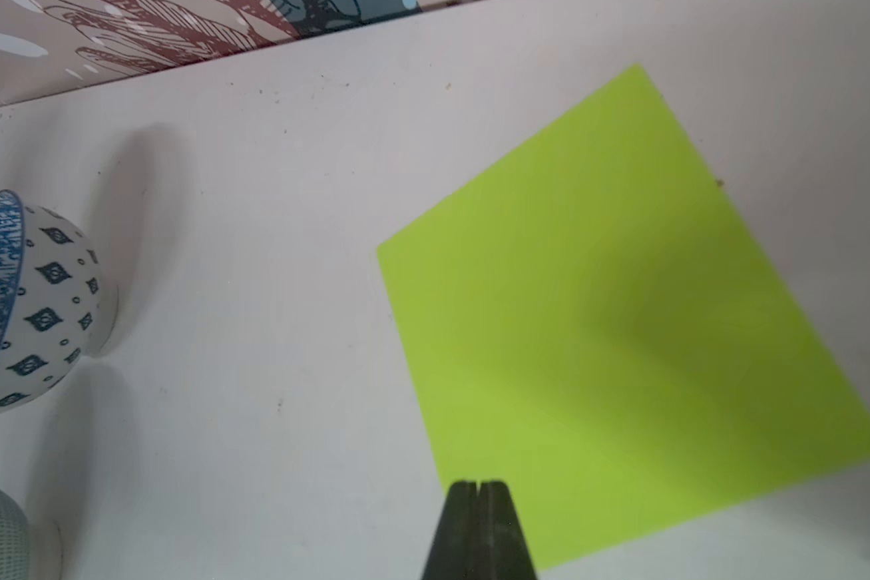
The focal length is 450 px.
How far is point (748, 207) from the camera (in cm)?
12.3
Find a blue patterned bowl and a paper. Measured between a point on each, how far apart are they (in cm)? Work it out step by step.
Blue patterned bowl: at (27, 298), depth ≈ 21.2 cm
Paper: at (626, 376), depth ≈ 12.9 cm
Difference across the image ≈ 25.6 cm
Depth difference = 21.2 − 12.9 = 8.3 cm
Straight-line distance = √(difference across the image² + depth difference²) = √(25.6² + 8.3²) = 26.9 cm
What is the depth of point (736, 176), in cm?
12.6
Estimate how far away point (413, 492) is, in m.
0.154
